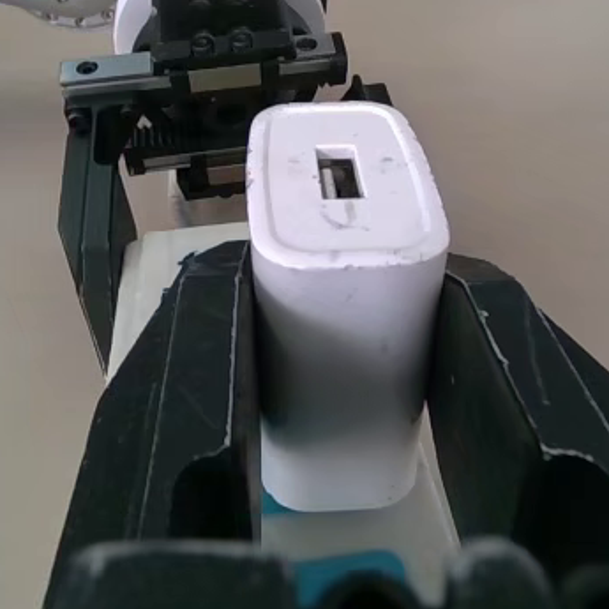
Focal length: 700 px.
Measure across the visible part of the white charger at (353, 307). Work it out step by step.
Real size ≈ 5.8 cm
Opposite edges: (342, 103), (364, 507)
Size in the image = √((364 − 342)² + (507 − 103)²) = 405 px
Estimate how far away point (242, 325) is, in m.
0.07
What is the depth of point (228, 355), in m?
0.07
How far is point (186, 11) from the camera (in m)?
0.18
